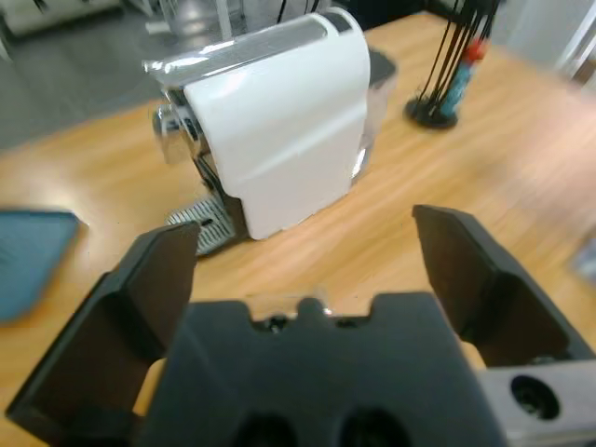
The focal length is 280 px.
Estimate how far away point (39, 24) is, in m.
2.374
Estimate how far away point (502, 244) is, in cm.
40.7
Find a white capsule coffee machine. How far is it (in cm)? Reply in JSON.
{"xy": [276, 109], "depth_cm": 25.1}
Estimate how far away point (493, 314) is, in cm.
7.7
